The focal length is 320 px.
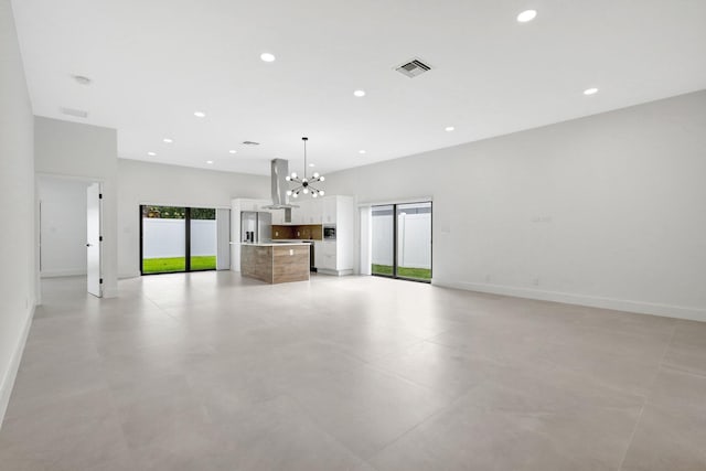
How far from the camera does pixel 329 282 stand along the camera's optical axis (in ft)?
26.2

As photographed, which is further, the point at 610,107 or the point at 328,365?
the point at 610,107

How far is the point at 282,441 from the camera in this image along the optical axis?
6.11ft

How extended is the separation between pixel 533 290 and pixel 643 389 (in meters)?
3.69

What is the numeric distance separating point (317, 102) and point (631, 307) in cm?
583

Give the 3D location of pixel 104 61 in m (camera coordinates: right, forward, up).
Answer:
(-2.87, 3.67, 2.01)

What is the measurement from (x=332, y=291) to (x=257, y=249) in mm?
2760

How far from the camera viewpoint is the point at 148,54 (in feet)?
11.5

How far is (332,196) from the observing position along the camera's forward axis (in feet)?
31.3

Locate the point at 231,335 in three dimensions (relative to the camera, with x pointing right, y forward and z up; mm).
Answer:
(-1437, 3752, -1184)

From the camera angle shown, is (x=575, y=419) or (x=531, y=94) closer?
(x=575, y=419)

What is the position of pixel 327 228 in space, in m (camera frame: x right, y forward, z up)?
(-0.81, 9.92, 0.21)

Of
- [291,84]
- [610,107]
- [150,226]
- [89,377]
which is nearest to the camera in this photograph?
[89,377]

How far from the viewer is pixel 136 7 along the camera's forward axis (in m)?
2.79

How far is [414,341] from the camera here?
3.59 meters

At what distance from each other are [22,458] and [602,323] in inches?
230

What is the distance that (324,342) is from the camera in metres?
3.55

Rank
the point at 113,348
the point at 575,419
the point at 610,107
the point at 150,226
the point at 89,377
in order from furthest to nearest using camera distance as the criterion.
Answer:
1. the point at 150,226
2. the point at 610,107
3. the point at 113,348
4. the point at 89,377
5. the point at 575,419

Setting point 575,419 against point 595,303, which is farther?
point 595,303

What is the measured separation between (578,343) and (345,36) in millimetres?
4150

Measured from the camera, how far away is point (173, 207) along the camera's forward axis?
9.75 meters

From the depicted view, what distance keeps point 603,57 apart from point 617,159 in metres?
2.23

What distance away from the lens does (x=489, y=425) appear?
2031 millimetres
